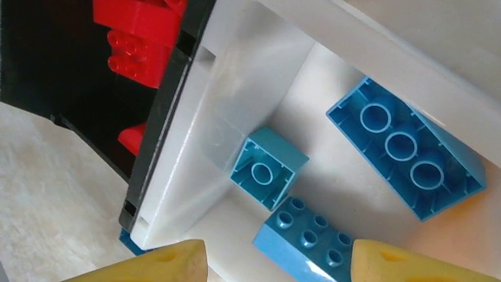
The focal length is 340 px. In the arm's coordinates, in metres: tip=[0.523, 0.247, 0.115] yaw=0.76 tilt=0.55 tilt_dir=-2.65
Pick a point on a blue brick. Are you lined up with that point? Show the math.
Blue brick: pixel (269, 164)
Where the gripper would land: (359, 163)
Error right in the image ≈ -0.049 m
Error up in the image ≈ -0.012 m
Image right, in the arm's axes = (cos(yaw), sin(yaw)) = (cos(0.76), sin(0.76)) = (0.725, 0.689)
Image up, in the arm's axes = (-sin(yaw), cos(yaw)) = (-0.689, 0.725)
Move = error right × image right + error up × image up = -0.049 × (0.725, 0.689) + (-0.012) × (-0.689, 0.725) = (-0.027, -0.042) m
Target = tip + move = (0.523, 0.247) + (-0.027, -0.042) = (0.496, 0.205) m
Length of the move = √((-0.027)² + (-0.042)²) = 0.050 m
Lined up (within 0.02 m)? 0.050 ≥ 0.02, so no
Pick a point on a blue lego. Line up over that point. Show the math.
Blue lego: pixel (432, 170)
Where the gripper would land: (359, 163)
Error right in the image ≈ 0.030 m
Error up in the image ≈ 0.001 m
Image right, in the arm's axes = (cos(yaw), sin(yaw)) = (cos(0.76), sin(0.76)) = (0.725, 0.689)
Image up, in the arm's axes = (-sin(yaw), cos(yaw)) = (-0.689, 0.725)
Move = error right × image right + error up × image up = 0.030 × (0.725, 0.689) + 0.001 × (-0.689, 0.725) = (0.021, 0.021) m
Target = tip + move = (0.523, 0.247) + (0.021, 0.021) = (0.544, 0.268) m
Length of the move = √(0.021² + 0.021²) = 0.030 m
Lined up already (within 0.02 m)? 0.030 ≥ 0.02, so no
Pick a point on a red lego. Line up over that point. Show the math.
Red lego: pixel (132, 9)
Where the gripper would land: (359, 163)
Error right in the image ≈ -0.123 m
Error up in the image ≈ 0.066 m
Image right, in the arm's axes = (cos(yaw), sin(yaw)) = (cos(0.76), sin(0.76)) = (0.725, 0.689)
Image up, in the arm's axes = (-sin(yaw), cos(yaw)) = (-0.689, 0.725)
Move = error right × image right + error up × image up = -0.123 × (0.725, 0.689) + 0.066 × (-0.689, 0.725) = (-0.135, -0.037) m
Target = tip + move = (0.523, 0.247) + (-0.135, -0.037) = (0.388, 0.210) m
Length of the move = √((-0.135)² + (-0.037)²) = 0.140 m
Lined up already (within 0.02 m)? 0.140 ≥ 0.02, so no
